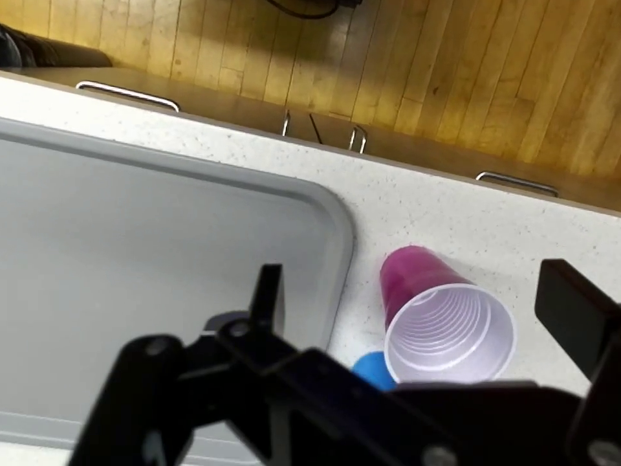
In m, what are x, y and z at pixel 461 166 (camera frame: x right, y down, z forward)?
(0.316, -0.140, 0.979)

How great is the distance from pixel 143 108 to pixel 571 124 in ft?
4.034

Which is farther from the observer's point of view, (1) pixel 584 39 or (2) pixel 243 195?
(1) pixel 584 39

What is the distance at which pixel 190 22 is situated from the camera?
1.143 meters

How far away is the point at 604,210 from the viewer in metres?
0.426

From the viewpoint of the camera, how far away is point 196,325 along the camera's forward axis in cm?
43.8

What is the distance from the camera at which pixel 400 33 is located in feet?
3.823

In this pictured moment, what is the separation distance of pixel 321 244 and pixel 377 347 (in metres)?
0.122

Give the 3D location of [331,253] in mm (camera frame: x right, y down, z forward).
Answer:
(19, 18, 416)

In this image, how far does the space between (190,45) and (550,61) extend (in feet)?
3.001

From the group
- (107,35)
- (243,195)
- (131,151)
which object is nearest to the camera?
(131,151)

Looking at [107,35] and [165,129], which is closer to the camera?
[165,129]

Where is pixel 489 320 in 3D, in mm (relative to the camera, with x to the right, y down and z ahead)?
(135, 65, 353)

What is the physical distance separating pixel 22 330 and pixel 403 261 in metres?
0.344

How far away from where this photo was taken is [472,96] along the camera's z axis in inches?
48.19

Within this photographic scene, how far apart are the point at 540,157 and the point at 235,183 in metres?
1.142

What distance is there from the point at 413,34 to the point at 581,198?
558mm

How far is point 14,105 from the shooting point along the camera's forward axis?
0.372m

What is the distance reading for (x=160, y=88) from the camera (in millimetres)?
930

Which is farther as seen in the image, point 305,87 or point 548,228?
point 305,87

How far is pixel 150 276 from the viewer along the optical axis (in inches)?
16.54

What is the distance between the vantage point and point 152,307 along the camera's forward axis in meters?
0.430

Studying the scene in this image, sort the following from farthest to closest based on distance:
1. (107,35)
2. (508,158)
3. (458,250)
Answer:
(508,158), (107,35), (458,250)
